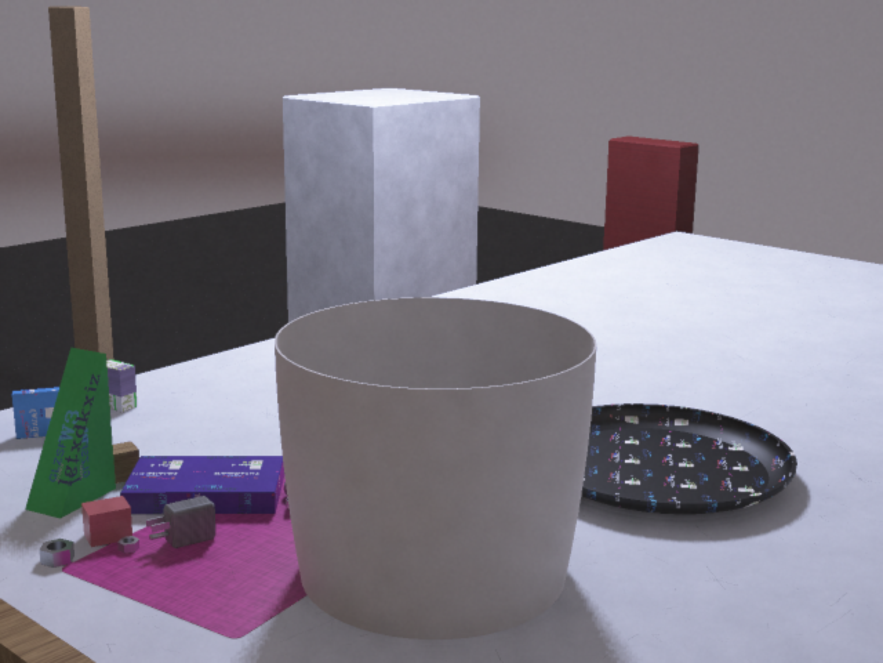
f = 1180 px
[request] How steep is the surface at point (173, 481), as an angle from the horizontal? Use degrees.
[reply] 0
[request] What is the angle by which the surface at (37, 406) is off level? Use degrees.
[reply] 90
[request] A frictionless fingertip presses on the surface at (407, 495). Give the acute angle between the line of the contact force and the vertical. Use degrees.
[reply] 87
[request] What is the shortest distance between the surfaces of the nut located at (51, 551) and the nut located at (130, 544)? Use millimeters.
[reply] 37
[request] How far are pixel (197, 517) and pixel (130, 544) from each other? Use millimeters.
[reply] 62
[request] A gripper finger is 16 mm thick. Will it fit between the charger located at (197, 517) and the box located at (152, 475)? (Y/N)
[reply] Y
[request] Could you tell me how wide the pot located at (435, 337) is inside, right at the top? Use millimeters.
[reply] 256
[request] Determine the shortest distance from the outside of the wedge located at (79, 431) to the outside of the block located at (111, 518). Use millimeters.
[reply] 46
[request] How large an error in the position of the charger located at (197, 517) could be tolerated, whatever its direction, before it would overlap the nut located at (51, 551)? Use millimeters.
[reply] 63
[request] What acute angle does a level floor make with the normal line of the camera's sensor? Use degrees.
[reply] 16
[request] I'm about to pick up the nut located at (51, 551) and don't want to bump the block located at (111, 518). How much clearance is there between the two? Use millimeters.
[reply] 19
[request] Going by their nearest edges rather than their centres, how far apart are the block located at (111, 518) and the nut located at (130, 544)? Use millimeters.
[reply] 10
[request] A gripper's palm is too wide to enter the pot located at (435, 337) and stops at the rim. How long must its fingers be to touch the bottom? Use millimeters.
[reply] 205
